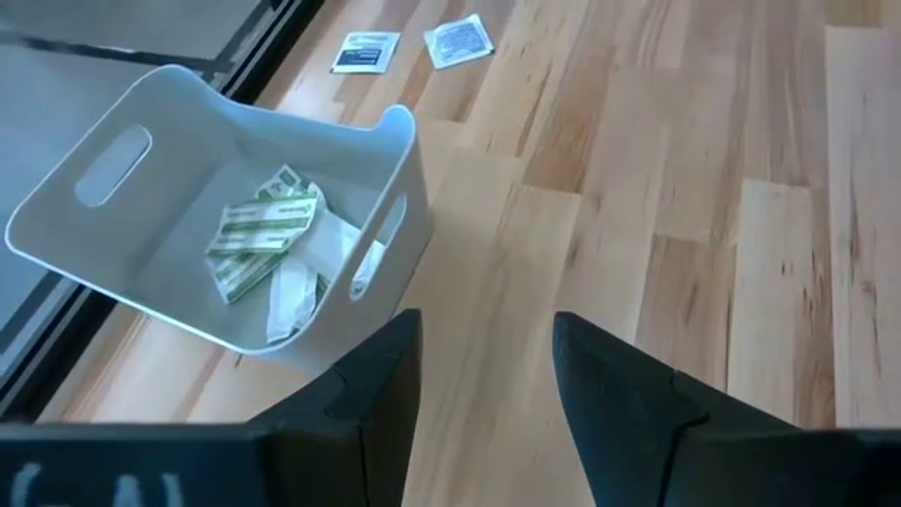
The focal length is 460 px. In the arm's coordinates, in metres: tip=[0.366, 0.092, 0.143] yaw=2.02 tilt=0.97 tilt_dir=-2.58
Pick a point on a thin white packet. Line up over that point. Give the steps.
Thin white packet: at (458, 42)
Where the gripper would land: (520, 457)
Gap right in the image ≈ -0.023 m
Gap up in the image ≈ 0.310 m
Image right, in the arm's axes = (cos(yaw), sin(yaw)) = (cos(2.02), sin(2.02)) = (-0.434, 0.901)
Image up, in the arm's axes = (-sin(yaw), cos(yaw)) = (-0.901, -0.434)
Move = gap right · image right + gap up · image up = -0.023 · (-0.434, 0.901) + 0.310 · (-0.901, -0.434) = (-0.269, -0.155) m
Goal = tip + move = (0.366, 0.092) + (-0.269, -0.155) = (0.097, -0.063) m
Distance to move = √((-0.269)² + (-0.155)²) = 0.310 m
Already lined up (within 0.02 m)? 0.310 ≥ 0.02, so no
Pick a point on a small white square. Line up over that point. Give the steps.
Small white square: at (368, 48)
Where the gripper would land: (520, 457)
Gap right in the image ≈ -0.100 m
Gap up in the image ≈ 0.320 m
Image right, in the arm's axes = (cos(yaw), sin(yaw)) = (cos(2.02), sin(2.02)) = (-0.434, 0.901)
Image up, in the arm's axes = (-sin(yaw), cos(yaw)) = (-0.901, -0.434)
Move = gap right · image right + gap up · image up = -0.100 · (-0.434, 0.901) + 0.320 · (-0.901, -0.434) = (-0.245, -0.229) m
Goal = tip + move = (0.366, 0.092) + (-0.245, -0.229) = (0.121, -0.137) m
Distance to move = √((-0.245)² + (-0.229)²) = 0.335 m
Already lined up (within 0.02 m)? 0.335 ≥ 0.02, so no
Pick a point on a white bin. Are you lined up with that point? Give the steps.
White bin: at (123, 241)
Where the gripper would land: (520, 457)
Gap right in the image ≈ -0.240 m
Gap up in the image ≈ 0.128 m
Image right, in the arm's axes = (cos(yaw), sin(yaw)) = (cos(2.02), sin(2.02)) = (-0.434, 0.901)
Image up, in the arm's axes = (-sin(yaw), cos(yaw)) = (-0.901, -0.434)
Move = gap right · image right + gap up · image up = -0.240 · (-0.434, 0.901) + 0.128 · (-0.901, -0.434) = (-0.011, -0.272) m
Goal = tip + move = (0.366, 0.092) + (-0.011, -0.272) = (0.355, -0.180) m
Distance to move = √((-0.011)² + (-0.272)²) = 0.272 m
Lined up (within 0.02 m)? 0.272 ≥ 0.02, so no
